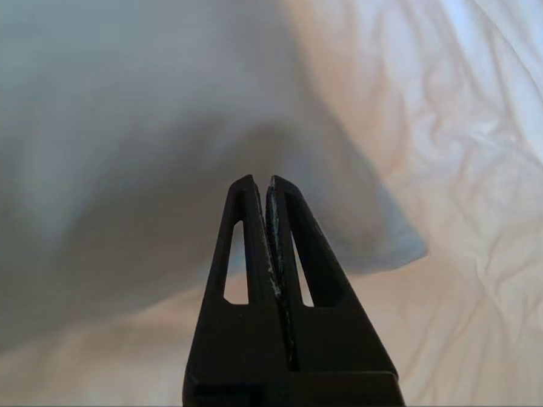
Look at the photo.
How far does the camera sit from the spot at pixel (x=336, y=200) in m? Tell me briefly.
About 0.301 m from the camera.
What distance is there between the spot at pixel (x=175, y=257) and the spot at pixel (x=396, y=33) in m? Tell me briefly.
Close to 0.288 m.
Compute the depth difference, the spot at pixel (x=541, y=137) minus the spot at pixel (x=175, y=257). [m] Tell me briefly.
Around 0.192 m, I think.
Is the spot at pixel (x=103, y=227) in excess of 0.39 m from the lens? Reply YES or NO.
NO
How far does the camera sit from the spot at pixel (x=33, y=134) in m? Tell me briefly.
I'd estimate 0.218 m.
